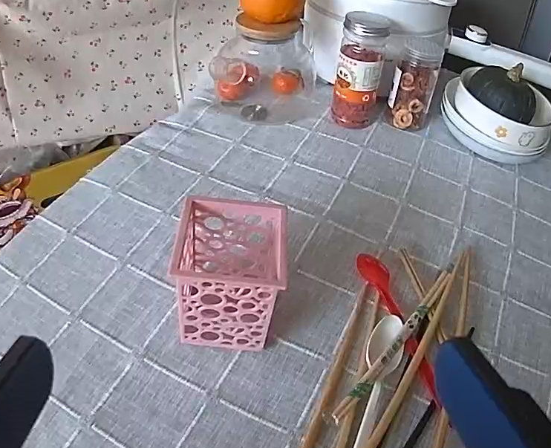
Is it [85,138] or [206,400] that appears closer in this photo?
[206,400]

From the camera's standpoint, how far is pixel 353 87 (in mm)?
547

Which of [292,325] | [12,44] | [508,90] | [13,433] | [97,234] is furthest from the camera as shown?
[12,44]

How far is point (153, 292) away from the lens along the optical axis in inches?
15.43

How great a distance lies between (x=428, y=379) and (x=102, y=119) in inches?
24.31

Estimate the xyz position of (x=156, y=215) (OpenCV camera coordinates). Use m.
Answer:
(-0.121, -0.008, 0.454)

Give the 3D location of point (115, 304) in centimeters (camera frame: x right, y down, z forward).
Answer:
(-13.9, 7.1, 37.7)

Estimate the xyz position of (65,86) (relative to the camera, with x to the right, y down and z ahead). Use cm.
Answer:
(-33.1, -21.8, 64.8)

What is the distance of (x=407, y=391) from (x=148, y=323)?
223mm

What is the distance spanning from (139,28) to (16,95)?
0.225 m

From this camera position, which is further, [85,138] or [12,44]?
[85,138]

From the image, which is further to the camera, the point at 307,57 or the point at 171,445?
the point at 307,57

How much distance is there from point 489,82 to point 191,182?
39.6 cm

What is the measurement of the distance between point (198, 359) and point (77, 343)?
103mm

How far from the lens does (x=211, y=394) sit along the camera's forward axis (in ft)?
1.092

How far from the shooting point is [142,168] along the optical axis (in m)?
0.503

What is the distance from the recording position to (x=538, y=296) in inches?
16.67

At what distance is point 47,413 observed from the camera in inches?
11.78

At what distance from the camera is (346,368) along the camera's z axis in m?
0.360

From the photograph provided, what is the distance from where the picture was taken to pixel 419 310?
38.3 centimetres

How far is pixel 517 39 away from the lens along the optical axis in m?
0.772

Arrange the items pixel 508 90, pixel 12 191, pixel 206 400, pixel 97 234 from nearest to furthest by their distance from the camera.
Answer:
pixel 206 400 < pixel 97 234 < pixel 508 90 < pixel 12 191

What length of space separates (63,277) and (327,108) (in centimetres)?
41.0
